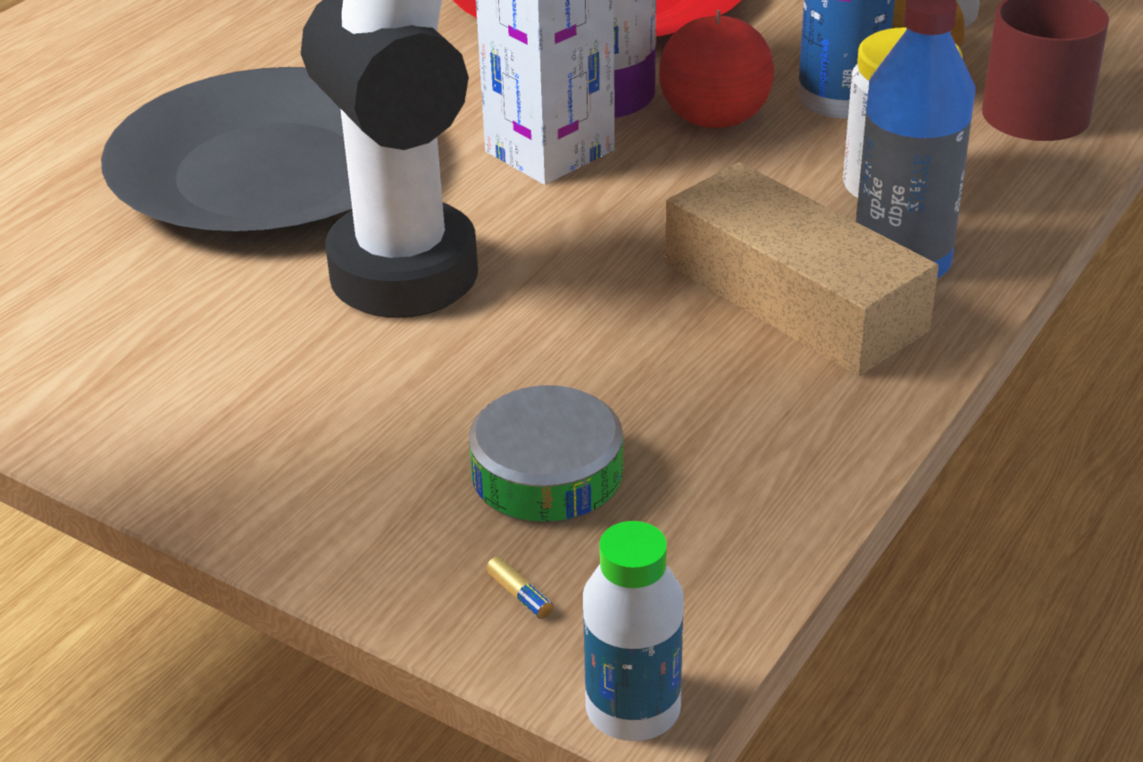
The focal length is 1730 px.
Q1. Is the point at (552, 45) nearer the camera than the battery at (520, 587), or is it the reverse?
A1. battery at (520, 587)

Q2. Estimate, in the real 3D scene, the distance from the battery at (520, 587) to the can at (546, 453). In meters, please. No need to be exact. Digits only.
A2. 0.08

Q3. How far away does the can at (546, 453) sit from the point where this was shot (meters)? No need to be exact. Digits only.
A3. 0.93

Q4. Tell me the distance from the camera to the plate at (233, 153). In meters, please. No need to be exact. Digits only.
A4. 1.25

Q5. Determine whether the point at (802, 66) or the point at (402, 330) is closer to the camera.
A5. point at (402, 330)

